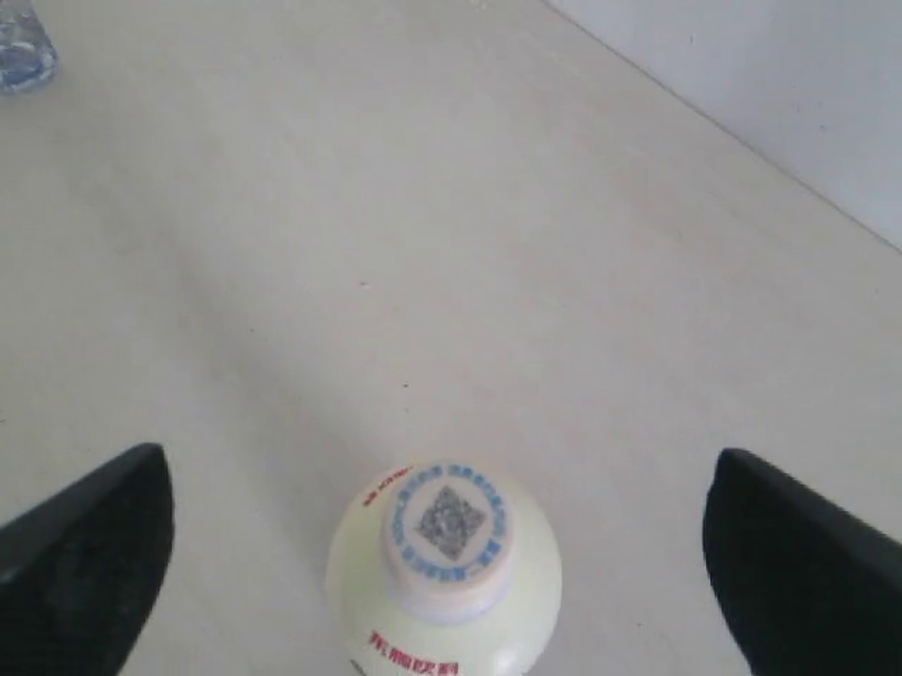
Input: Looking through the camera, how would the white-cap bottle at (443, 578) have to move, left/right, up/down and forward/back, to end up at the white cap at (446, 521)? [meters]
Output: 0.001 m right, then 0.009 m up, then 0.006 m forward
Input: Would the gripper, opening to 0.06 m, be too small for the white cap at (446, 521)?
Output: no
